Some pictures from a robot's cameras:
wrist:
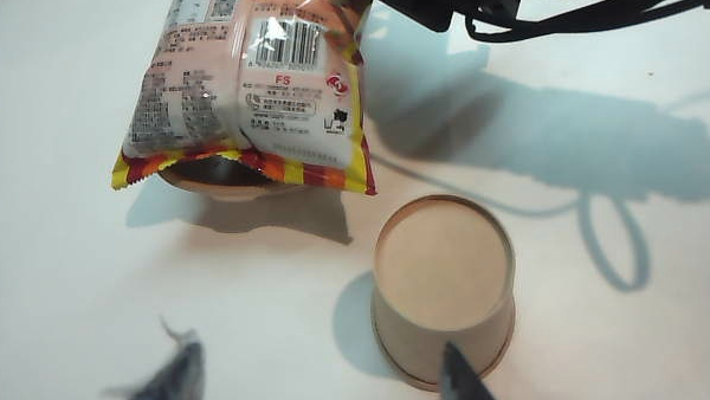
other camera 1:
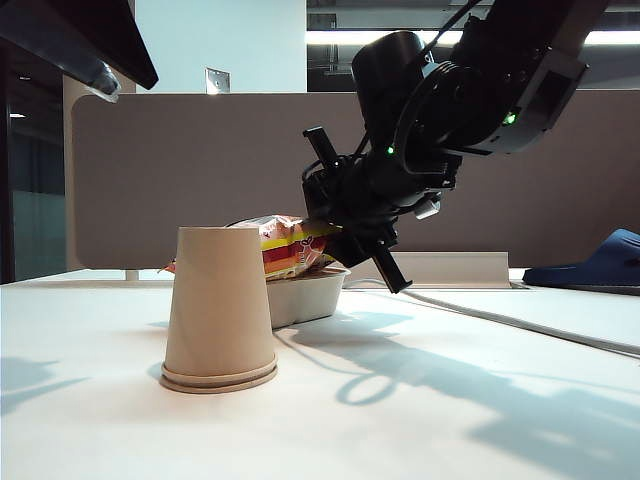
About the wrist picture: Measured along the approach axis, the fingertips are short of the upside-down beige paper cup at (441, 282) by nine centimetres.
